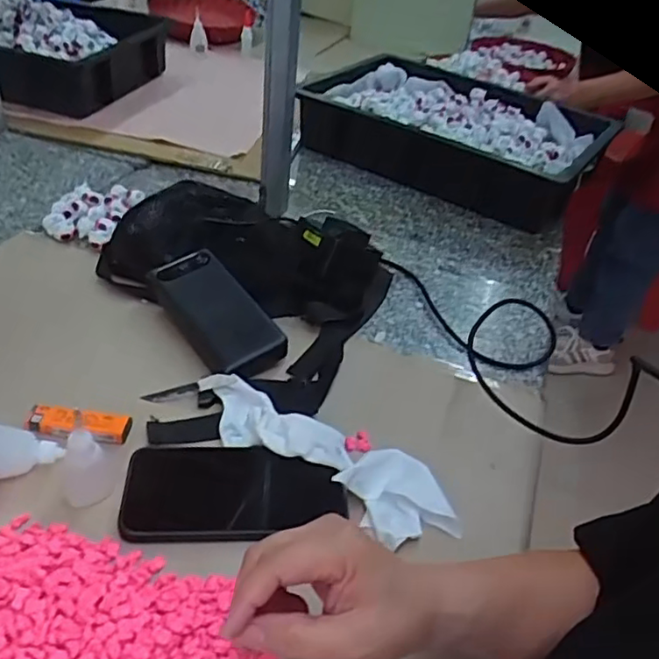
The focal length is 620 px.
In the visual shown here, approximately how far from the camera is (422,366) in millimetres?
618

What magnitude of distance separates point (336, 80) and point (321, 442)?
724mm

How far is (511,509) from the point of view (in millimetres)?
563

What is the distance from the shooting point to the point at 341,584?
1.000 feet

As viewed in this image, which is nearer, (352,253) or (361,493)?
(361,493)

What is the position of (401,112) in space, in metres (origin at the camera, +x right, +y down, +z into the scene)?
(0.119, -0.358, 1.028)

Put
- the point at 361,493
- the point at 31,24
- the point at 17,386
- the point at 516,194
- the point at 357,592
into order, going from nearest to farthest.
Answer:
the point at 357,592
the point at 361,493
the point at 17,386
the point at 516,194
the point at 31,24

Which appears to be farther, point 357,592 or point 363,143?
point 363,143

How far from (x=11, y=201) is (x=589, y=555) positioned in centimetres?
75.1

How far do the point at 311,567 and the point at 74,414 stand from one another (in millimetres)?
287

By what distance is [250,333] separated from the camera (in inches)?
23.48

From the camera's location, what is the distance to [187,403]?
535 millimetres

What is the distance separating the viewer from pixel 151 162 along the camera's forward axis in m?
0.918

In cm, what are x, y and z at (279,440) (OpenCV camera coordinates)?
(-4.0, 8.8, 49.1)

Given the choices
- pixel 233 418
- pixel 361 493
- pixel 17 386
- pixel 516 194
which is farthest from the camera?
pixel 516 194

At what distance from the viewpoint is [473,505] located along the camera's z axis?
563 millimetres

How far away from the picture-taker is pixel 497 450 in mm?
559

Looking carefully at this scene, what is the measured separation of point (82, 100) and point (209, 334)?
67.7 cm

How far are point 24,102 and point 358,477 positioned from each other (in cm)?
86.1

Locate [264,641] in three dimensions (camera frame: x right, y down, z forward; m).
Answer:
(-0.031, 0.150, 0.298)

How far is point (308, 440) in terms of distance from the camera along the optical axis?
19.41 inches

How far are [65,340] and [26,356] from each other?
0.042m

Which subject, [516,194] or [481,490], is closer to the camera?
[481,490]
